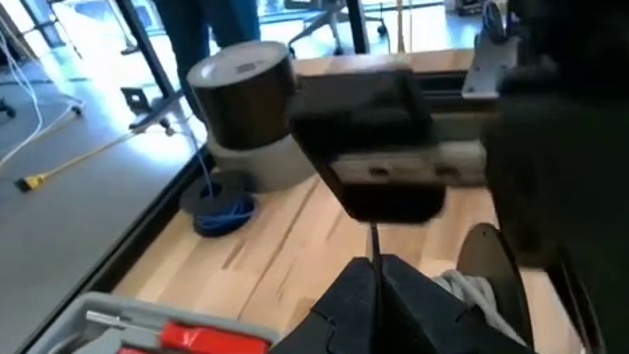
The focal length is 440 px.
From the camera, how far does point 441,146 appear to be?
0.118 metres

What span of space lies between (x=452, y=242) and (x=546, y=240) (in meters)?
0.264

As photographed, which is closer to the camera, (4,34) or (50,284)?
(50,284)

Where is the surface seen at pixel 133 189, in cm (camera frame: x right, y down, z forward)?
(-92.7, 6.8, 224.6)

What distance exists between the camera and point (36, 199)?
2.400m

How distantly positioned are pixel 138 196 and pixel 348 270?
2257 millimetres

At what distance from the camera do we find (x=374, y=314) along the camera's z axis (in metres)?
0.075

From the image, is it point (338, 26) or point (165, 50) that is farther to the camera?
point (165, 50)

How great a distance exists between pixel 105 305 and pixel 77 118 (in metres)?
3.322

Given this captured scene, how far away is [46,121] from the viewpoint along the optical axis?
332.9 cm

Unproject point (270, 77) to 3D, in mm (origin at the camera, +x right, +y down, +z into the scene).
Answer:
(-42, -95, 424)

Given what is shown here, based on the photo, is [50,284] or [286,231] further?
[50,284]

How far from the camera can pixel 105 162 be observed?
2.560 m

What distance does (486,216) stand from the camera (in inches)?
14.58

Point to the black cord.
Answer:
(376, 250)

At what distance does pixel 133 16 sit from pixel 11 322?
1.815 m

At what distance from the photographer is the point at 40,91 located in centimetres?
389.4

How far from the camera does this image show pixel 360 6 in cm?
209.2
